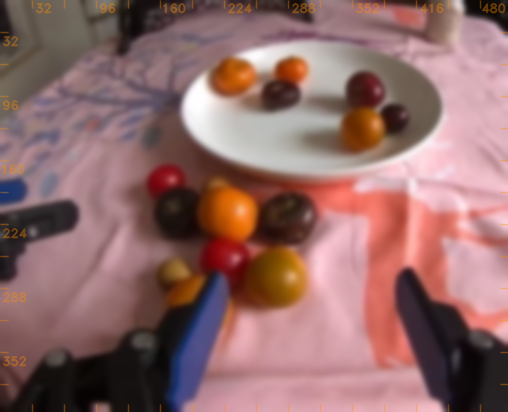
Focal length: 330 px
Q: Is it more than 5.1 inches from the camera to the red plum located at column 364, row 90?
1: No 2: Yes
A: 2: Yes
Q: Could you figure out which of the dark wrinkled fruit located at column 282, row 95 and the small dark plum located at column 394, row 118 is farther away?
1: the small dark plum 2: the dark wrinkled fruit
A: 2: the dark wrinkled fruit
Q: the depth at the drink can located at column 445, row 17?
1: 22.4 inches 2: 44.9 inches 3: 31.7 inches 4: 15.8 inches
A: 4: 15.8 inches
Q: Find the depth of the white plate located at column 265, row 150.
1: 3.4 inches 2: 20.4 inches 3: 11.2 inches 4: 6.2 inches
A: 3: 11.2 inches
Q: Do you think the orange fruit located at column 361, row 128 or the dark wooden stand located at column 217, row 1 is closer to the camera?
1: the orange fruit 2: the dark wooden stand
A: 1: the orange fruit
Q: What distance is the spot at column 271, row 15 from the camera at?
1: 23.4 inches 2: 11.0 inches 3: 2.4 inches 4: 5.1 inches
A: 1: 23.4 inches
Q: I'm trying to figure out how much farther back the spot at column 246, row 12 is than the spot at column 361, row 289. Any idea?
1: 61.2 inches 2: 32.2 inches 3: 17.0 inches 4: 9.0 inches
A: 3: 17.0 inches
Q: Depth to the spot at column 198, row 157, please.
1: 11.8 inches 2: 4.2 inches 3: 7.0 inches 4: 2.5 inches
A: 1: 11.8 inches
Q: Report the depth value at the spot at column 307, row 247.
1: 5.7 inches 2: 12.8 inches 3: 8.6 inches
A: 3: 8.6 inches
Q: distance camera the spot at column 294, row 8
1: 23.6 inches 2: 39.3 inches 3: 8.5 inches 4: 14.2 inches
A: 1: 23.6 inches
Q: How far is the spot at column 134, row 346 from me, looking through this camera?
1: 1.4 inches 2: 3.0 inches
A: 2: 3.0 inches
